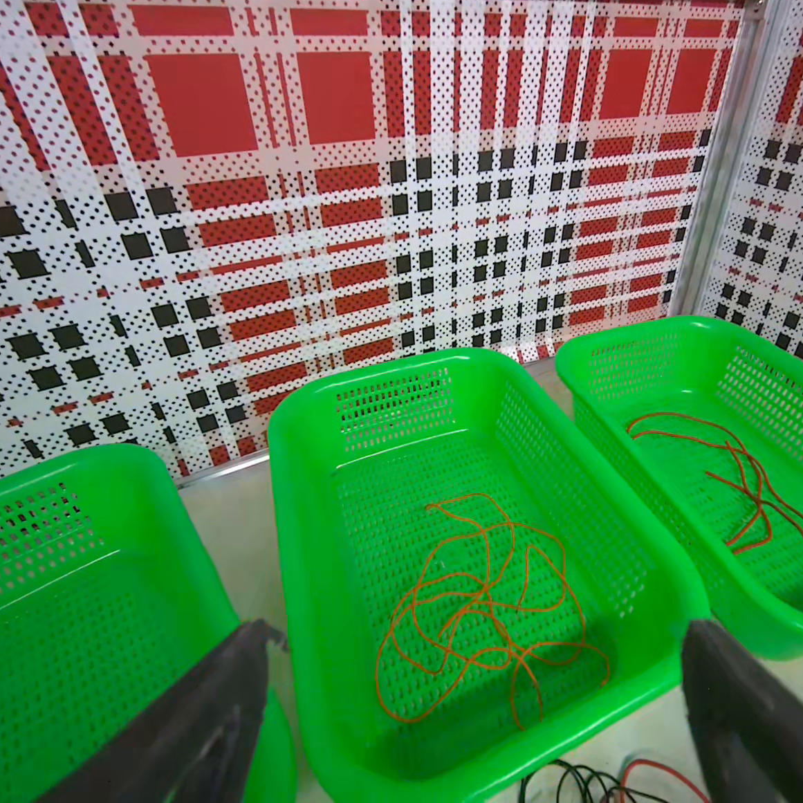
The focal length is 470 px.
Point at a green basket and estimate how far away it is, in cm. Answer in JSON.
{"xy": [402, 435], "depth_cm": 55.1}
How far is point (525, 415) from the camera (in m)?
0.495
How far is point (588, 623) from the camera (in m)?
0.391
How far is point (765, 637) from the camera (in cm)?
34.7
